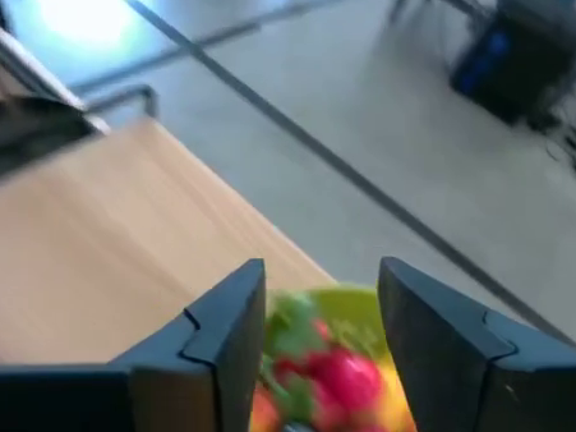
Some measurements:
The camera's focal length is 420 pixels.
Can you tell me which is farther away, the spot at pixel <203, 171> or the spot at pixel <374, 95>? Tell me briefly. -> The spot at pixel <374, 95> is more distant.
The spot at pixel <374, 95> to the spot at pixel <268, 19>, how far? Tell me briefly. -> About 786 mm, straight-line.
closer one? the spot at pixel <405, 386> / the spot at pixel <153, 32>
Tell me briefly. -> The spot at pixel <405, 386> is in front.
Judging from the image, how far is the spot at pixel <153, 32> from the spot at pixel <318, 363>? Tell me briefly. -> My estimate is 2236 mm.
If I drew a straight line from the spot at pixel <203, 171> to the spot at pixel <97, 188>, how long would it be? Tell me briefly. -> I get 84 mm.
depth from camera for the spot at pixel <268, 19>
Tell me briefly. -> Roughly 2433 mm from the viewpoint.
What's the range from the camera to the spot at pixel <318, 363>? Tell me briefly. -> Maybe 211 mm.
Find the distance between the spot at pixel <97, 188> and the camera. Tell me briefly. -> Close to 320 mm.
